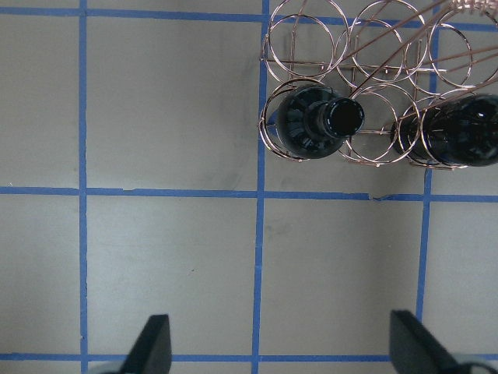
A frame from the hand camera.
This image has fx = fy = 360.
**Question:** Compute the distance from the fingertips to the bottle at (x=317, y=120). Report lengths in cm. A rough figure will do. Don't use digits.
**Answer:** Sixteen centimetres

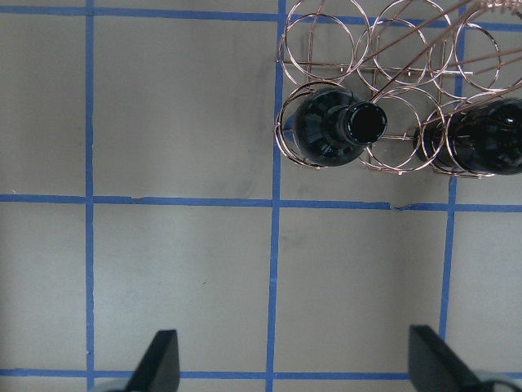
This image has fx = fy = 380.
**Question:** Compute the distance from the fingertips to the bottle at (x=334, y=124). Report lengths in cm. A rough figure will do. Don't use digits.
**Answer:** Seventeen centimetres

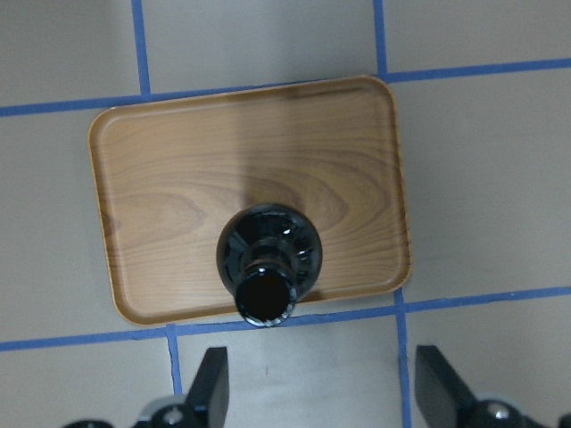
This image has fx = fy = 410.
**Question:** Compute the distance from the fingertips to the bottle. Report lengths in cm. A rough figure will do. Don't use digits.
**Answer:** Seven centimetres

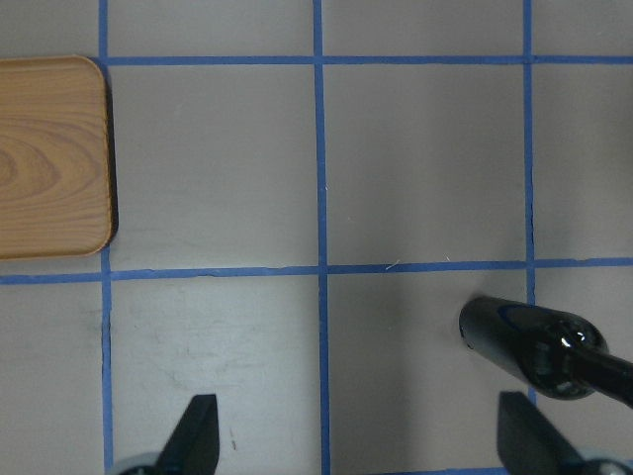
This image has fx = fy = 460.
**Question:** Compute the distance from the fingertips to the bottle at (x=546, y=346). Report lengths in cm. A rough figure will do. Don't use digits.
**Answer:** Twenty-six centimetres

